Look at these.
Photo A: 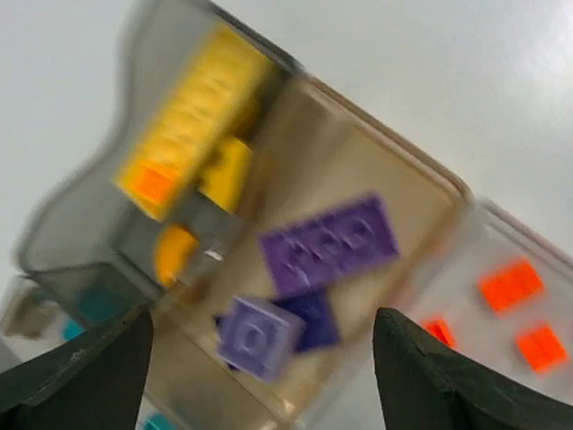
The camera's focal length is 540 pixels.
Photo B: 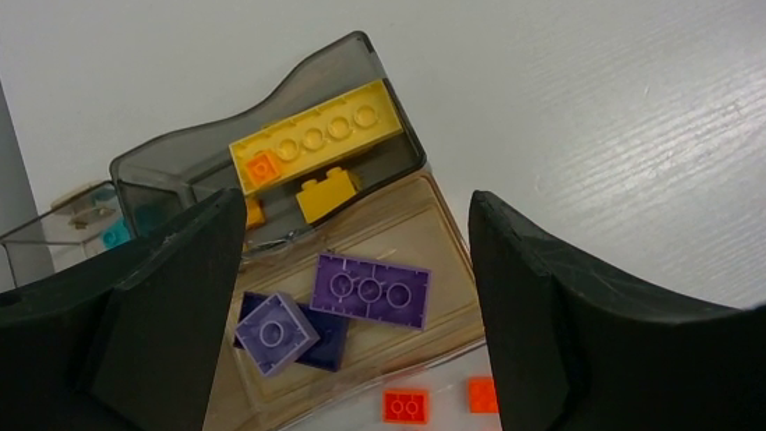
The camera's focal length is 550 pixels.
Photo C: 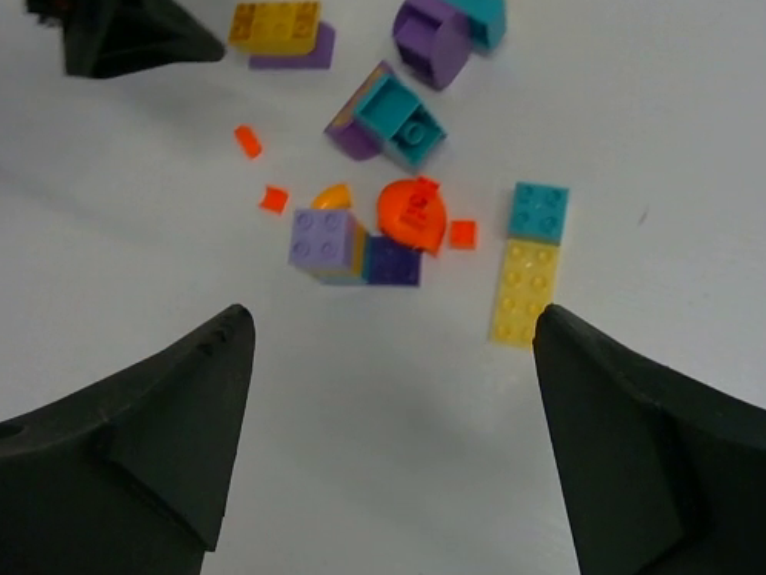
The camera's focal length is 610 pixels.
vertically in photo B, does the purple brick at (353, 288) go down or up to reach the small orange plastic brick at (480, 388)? Down
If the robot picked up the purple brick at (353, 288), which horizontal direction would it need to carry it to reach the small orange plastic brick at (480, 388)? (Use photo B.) Right
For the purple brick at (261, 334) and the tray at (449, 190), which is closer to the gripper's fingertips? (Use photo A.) The purple brick
